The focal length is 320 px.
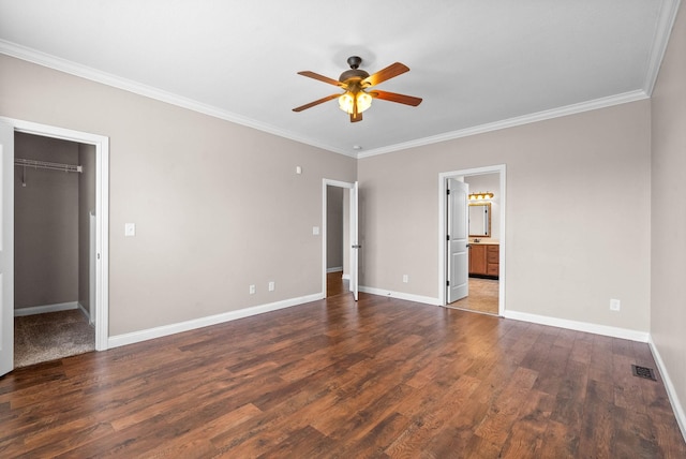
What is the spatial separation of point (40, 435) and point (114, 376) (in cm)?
75

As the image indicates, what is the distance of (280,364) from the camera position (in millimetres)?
2859

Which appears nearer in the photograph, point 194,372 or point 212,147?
point 194,372

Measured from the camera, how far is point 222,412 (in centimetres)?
211

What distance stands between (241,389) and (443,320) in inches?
110

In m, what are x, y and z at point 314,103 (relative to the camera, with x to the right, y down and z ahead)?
(-0.27, -1.19, 3.00)

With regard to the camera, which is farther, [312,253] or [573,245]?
[312,253]

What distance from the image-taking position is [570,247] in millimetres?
3850

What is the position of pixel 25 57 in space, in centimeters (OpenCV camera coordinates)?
(-270, -146, 270)

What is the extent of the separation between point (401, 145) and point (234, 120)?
2.74 metres

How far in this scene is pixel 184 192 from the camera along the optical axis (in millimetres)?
3719

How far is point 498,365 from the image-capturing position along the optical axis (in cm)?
284

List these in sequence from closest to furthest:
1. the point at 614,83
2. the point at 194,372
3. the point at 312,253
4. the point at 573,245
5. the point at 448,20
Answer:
the point at 448,20 → the point at 194,372 → the point at 614,83 → the point at 573,245 → the point at 312,253

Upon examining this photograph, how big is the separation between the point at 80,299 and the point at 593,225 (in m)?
6.98

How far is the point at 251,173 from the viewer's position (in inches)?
173

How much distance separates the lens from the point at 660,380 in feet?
8.39

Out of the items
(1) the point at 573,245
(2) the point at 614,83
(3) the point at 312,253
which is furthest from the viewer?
(3) the point at 312,253

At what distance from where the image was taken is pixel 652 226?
3.29 metres

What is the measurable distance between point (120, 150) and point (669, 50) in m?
4.83

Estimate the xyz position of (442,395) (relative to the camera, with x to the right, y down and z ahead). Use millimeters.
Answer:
(727, 1215, 2332)

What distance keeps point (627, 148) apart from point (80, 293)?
24.2 feet

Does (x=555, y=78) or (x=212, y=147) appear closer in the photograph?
(x=555, y=78)

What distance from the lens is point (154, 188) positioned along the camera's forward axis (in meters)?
3.48
